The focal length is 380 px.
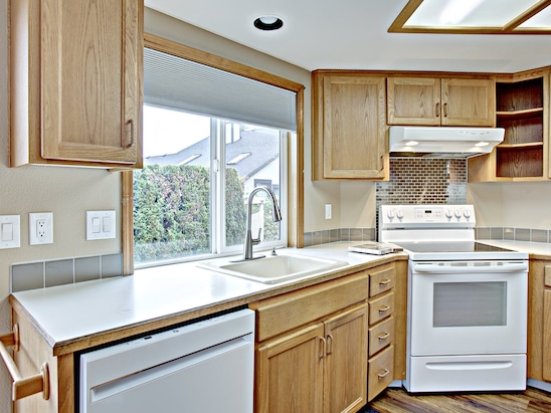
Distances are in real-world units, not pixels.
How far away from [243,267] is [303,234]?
2.30 feet

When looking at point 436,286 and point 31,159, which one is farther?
point 436,286

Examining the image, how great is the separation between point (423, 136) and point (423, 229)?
76 cm

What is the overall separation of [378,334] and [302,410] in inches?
28.6

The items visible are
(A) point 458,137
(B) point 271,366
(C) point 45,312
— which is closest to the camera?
(C) point 45,312

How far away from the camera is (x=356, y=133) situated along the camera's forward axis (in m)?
2.58

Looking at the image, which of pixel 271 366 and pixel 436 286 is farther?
pixel 436 286

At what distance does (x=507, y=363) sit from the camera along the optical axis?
234 cm

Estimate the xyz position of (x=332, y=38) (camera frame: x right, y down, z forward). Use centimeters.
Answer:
(31, -92, 207)

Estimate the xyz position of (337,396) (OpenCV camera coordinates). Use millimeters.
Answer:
(300, 922, 1838)

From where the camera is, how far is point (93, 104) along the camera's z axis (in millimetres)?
1189

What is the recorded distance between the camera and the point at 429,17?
192 centimetres

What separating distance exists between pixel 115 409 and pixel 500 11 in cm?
229

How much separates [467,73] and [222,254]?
2.08 meters

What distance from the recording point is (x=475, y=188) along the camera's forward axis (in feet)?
9.77

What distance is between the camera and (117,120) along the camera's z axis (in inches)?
49.0

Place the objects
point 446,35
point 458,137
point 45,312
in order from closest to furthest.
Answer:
point 45,312
point 446,35
point 458,137

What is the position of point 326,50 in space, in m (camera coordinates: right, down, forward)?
(0.30, -0.92, 2.23)

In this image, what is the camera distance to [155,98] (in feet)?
5.70

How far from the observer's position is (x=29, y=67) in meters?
1.10

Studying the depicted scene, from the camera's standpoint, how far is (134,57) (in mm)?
1277

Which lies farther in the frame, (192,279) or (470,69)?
(470,69)

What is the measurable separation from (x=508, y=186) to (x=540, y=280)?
941mm
